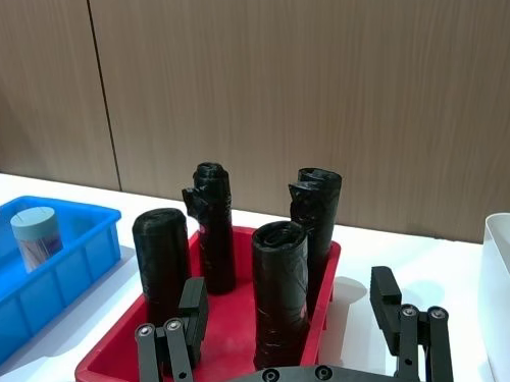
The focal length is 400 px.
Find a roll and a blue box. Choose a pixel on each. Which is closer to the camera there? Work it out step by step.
Roll: at (279, 275), depth ≈ 30.4 cm
Blue box: at (6, 303), depth ≈ 38.5 cm
Comparison: 30.4 < 38.5
Closer: roll
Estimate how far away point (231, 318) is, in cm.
44.9
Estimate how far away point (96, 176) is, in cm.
76.9
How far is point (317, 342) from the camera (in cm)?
33.2
